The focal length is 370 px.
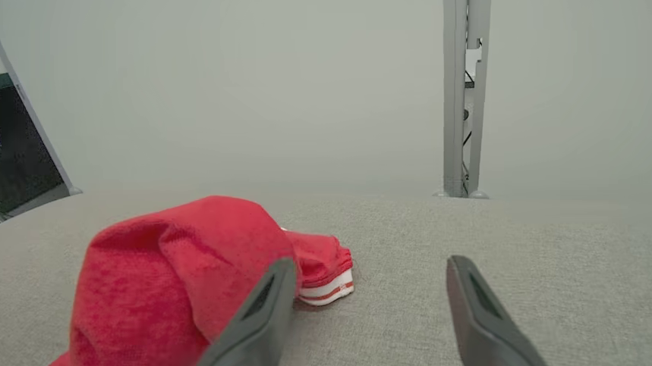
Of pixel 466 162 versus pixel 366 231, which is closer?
pixel 366 231

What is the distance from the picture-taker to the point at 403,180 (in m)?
0.735

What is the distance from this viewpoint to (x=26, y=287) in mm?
356

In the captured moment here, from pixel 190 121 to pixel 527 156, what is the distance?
2.232 ft

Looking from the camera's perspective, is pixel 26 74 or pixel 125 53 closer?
pixel 125 53

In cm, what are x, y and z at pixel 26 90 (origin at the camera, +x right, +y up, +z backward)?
(-70.3, 21.4, -97.3)

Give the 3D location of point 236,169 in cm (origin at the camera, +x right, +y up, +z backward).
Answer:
(-19.6, 2.8, -86.1)

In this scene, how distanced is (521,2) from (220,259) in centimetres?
59.5

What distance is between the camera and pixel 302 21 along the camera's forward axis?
687 millimetres

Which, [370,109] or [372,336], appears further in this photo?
[370,109]

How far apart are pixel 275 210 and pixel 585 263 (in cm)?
31.4

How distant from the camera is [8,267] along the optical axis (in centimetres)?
40.3

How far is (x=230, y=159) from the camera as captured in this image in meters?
0.854

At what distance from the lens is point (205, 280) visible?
0.181m

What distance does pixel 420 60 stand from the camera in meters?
0.641

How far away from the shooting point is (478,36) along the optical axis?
606 millimetres

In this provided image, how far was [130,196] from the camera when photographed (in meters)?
0.562

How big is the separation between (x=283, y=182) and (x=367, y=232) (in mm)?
497

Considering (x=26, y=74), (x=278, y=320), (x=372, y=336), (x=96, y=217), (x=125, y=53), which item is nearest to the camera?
(x=278, y=320)

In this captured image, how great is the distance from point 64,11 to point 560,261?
100.0cm

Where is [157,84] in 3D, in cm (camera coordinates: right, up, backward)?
(-34.5, 19.9, -84.0)

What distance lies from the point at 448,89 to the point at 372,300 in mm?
491

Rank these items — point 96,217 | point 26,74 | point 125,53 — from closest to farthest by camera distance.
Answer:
point 96,217
point 125,53
point 26,74
